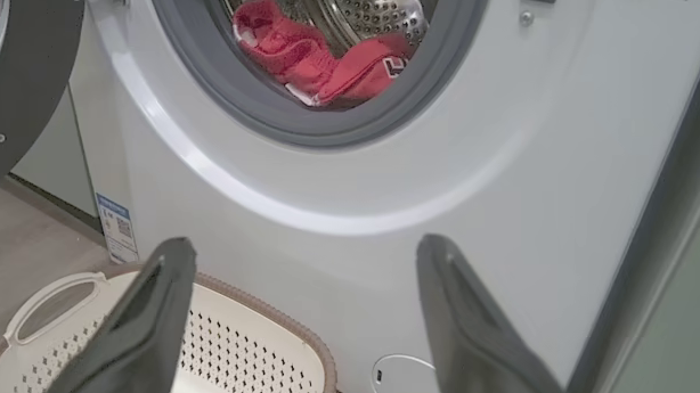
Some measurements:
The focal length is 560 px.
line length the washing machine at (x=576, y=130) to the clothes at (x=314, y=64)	11.4 in
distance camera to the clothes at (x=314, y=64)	22.7 in
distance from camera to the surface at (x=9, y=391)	19.8 in
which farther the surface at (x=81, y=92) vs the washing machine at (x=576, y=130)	the surface at (x=81, y=92)
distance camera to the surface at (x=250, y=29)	23.7 in
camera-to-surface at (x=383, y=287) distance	20.7 in
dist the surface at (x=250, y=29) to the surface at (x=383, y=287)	12.2 in
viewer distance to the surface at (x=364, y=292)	21.4 in
